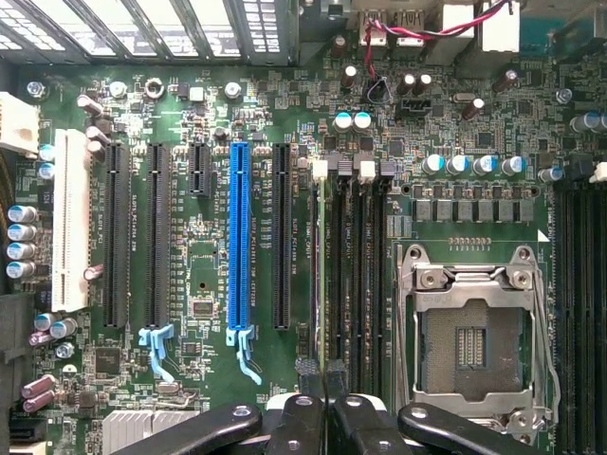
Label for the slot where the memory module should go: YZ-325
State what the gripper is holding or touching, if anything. The gripper's dark, textured tips are at the near end of a thin upright board in a memory slot, though it isn't clear whether they are gripping it.
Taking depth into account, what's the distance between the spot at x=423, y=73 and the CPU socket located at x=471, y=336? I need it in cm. That's roughly 13.7 cm.
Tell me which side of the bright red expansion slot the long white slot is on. There is no bright red expansion slot; the brightly coloured one is blue, and the long white slot is to its left.
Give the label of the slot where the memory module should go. The memory module should go in the slot labelled YZ-325.
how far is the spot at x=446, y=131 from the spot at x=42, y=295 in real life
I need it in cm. The distance is about 22.1 cm.
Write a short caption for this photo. A robot gripper reaches over a green computer motherboard with expansion slots, memory slots and an empty processor socket.
